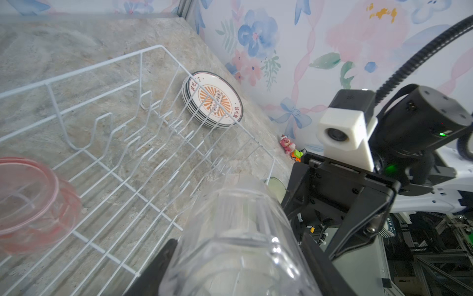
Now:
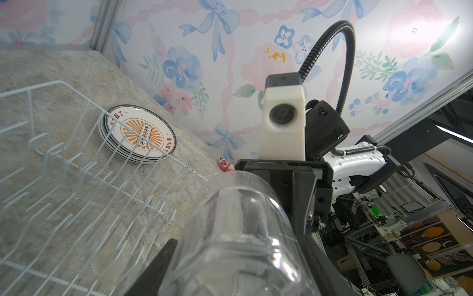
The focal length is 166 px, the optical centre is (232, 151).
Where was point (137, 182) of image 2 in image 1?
[207, 144]
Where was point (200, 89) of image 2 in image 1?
[273, 58]
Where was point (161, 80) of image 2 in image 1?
[234, 47]
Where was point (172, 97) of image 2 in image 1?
[242, 65]
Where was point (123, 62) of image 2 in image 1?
[202, 28]
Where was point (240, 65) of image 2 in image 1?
[327, 29]
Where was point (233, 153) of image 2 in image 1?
[296, 132]
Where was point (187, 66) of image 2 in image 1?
[262, 31]
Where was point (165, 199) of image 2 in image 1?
[228, 164]
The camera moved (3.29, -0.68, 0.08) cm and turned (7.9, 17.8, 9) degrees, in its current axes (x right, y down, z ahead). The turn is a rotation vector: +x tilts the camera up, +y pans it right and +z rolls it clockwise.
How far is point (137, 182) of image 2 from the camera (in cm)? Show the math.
In image 1: (207, 144)
Lens distortion: small
Without the rotation = (207, 144) rotated by (-7.9, -17.8, -9) degrees = (151, 176)
Shift in x = 151 − 137 = 14 px
Pixels from centre = 151 − 232 = -81 px
Depth = (focal length × move right − pixels from centre × move ahead) ÷ shift = (166 × 3.29 − (-81) × 0.08) ÷ 14 = (546.14 − (-6.48)) ÷ 14 = 552.62 ÷ 14 = 39.5 cm
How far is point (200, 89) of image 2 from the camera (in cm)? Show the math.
In image 1: (273, 58)
Lens distortion: small, but non-square pixels can throw off triangulation
Depth ≈ 65.5 cm
